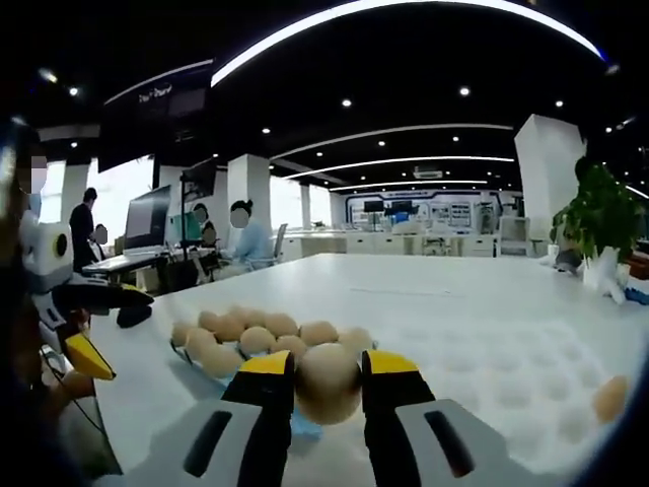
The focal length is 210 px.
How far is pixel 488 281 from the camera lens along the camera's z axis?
1.663ft

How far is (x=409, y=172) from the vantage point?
5774 mm

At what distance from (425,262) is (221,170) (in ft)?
18.37

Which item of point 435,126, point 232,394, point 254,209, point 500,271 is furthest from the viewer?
point 254,209

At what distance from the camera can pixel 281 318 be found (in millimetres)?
259

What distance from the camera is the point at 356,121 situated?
3.35 metres

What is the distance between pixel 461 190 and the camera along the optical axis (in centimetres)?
526.9

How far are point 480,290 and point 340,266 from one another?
56.9 cm

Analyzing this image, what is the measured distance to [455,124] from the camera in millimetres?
2917

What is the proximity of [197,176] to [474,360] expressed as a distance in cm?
209.4

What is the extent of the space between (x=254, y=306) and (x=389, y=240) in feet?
8.20

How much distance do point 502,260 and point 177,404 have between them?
3.954 ft

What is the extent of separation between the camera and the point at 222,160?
4.46 m

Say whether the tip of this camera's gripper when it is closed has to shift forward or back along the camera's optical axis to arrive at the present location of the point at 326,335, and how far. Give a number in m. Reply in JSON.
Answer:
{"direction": "forward", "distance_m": 0.100}

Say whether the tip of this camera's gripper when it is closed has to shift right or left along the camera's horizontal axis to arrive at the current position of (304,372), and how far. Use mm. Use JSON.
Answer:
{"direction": "left", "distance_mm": 23}

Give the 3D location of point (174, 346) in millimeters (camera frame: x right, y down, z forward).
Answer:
(-197, 122, 205)

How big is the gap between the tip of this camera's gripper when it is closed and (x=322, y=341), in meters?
0.11

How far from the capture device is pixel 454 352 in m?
0.23

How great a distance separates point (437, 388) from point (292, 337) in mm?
163

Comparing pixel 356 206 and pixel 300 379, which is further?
pixel 356 206

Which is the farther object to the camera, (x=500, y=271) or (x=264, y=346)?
(x=500, y=271)

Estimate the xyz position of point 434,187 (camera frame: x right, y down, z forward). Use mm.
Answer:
(3170, -1926, 5616)

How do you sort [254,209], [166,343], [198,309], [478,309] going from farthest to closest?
1. [254,209]
2. [198,309]
3. [478,309]
4. [166,343]

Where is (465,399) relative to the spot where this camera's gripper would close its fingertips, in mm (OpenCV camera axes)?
(125, 90, 12)

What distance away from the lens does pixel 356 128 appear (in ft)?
11.89

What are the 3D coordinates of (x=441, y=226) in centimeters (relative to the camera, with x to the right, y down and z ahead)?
(177.1, -39.1, 299.5)

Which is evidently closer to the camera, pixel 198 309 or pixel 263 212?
pixel 198 309
